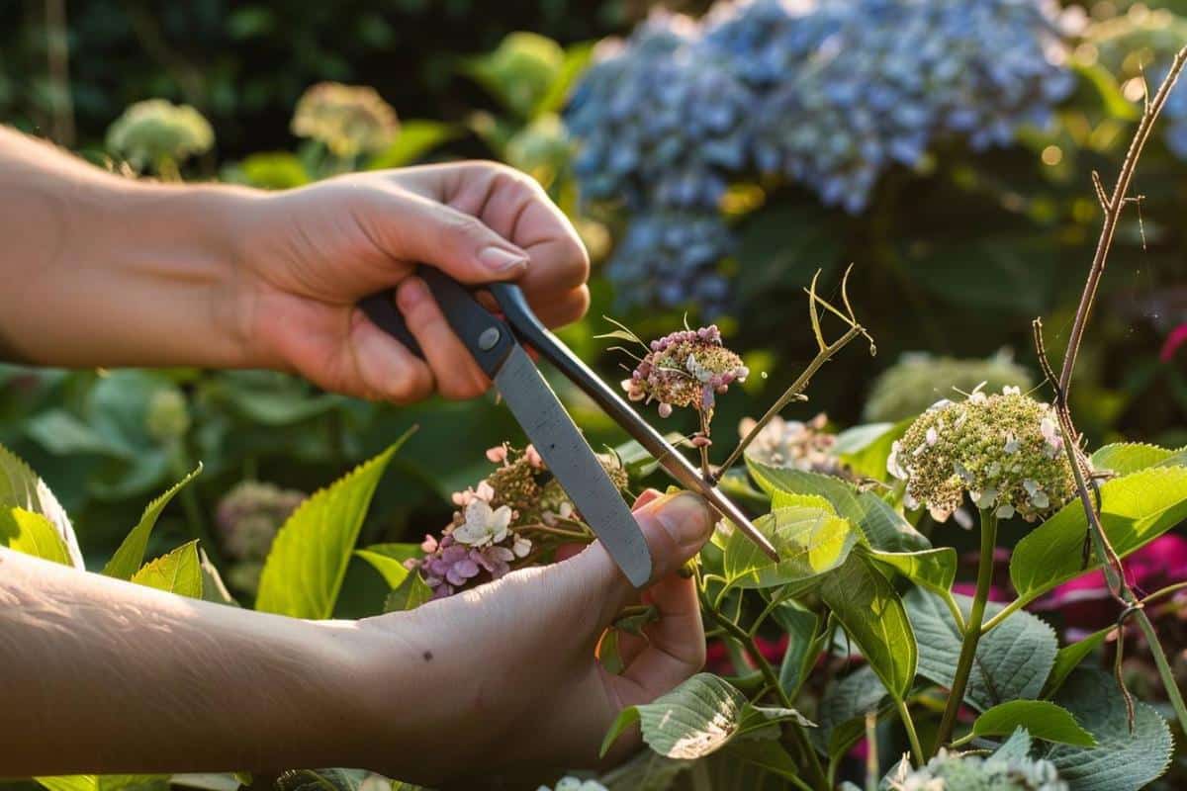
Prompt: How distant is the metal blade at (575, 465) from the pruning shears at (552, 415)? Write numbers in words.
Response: Three centimetres.

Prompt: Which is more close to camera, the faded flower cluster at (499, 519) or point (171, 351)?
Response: The faded flower cluster at (499, 519).

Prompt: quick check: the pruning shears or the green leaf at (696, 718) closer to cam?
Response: The green leaf.

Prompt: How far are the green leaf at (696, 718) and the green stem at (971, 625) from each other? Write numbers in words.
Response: Nine centimetres.

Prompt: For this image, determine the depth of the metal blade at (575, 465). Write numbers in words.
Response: Sixty-three centimetres.

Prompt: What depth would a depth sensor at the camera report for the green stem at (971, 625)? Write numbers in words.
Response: Fifty-nine centimetres.

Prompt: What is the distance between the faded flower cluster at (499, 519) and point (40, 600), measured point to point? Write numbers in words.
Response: Fourteen centimetres.

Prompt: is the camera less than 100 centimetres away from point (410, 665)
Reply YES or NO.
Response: YES.

